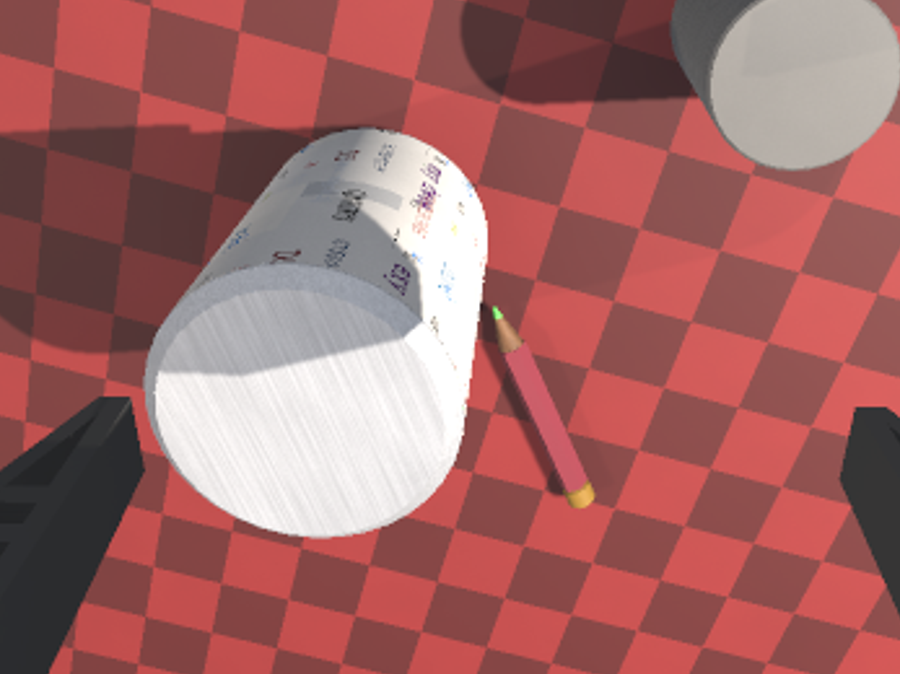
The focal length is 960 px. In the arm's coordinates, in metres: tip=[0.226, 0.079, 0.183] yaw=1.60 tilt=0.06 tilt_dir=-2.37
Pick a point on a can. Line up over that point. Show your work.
Can: at (328, 340)
Where the gripper would land: (519, 118)
Error right in the image ≈ -0.039 m
Error up in the image ≈ -0.019 m
Image right, in the arm's axes = (cos(yaw), sin(yaw)) = (cos(1.60), sin(1.60)) = (-0.029, 1.000)
Image up, in the arm's axes = (-sin(yaw), cos(yaw)) = (-1.000, -0.029)
Move = error right * image right + error up * image up = -0.039 * (-0.029, 1.000) + (-0.019) * (-1.000, -0.029) = (0.020, -0.038) m
Goal = tip + move = (0.226, 0.079) + (0.020, -0.038) = (0.246, 0.041) m
Distance to move = sqrt(0.020^2 + (-0.038)^2) = 0.043 m
Already lined up (within 0.02 m)? 0.043 >= 0.02, so no
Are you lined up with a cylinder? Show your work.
Cylinder: at (784, 58)
Where the gripper would land: (519, 118)
Error right in the image ≈ 0.061 m
Error up in the image ≈ 0.036 m
Image right, in the arm's axes = (cos(yaw), sin(yaw)) = (cos(1.60), sin(1.60)) = (-0.029, 1.000)
Image up, in the arm's axes = (-sin(yaw), cos(yaw)) = (-1.000, -0.029)
Move = error right * image right + error up * image up = 0.061 * (-0.029, 1.000) + 0.036 * (-1.000, -0.029) = (-0.038, 0.060) m
Goal = tip + move = (0.226, 0.079) + (-0.038, 0.060) = (0.188, 0.139) m
Distance to move = sqrt((-0.038)^2 + 0.060^2) = 0.071 m
Lined up (within 0.02 m)? 0.071 >= 0.02, so no
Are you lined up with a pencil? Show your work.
Pencil: at (543, 413)
Where the gripper would land: (519, 118)
Error right in the image ≈ 0.011 m
Error up in the image ≈ -0.101 m
Image right, in the arm's axes = (cos(yaw), sin(yaw)) = (cos(1.60), sin(1.60)) = (-0.029, 1.000)
Image up, in the arm's axes = (-sin(yaw), cos(yaw)) = (-1.000, -0.029)
Move = error right * image right + error up * image up = 0.011 * (-0.029, 1.000) + (-0.101) * (-1.000, -0.029) = (0.101, 0.014) m
Goal = tip + move = (0.226, 0.079) + (0.101, 0.014) = (0.327, 0.093) m
Distance to move = sqrt(0.101^2 + 0.014^2) = 0.102 m
Lined up (within 0.02 m)? 0.102 >= 0.02, so no
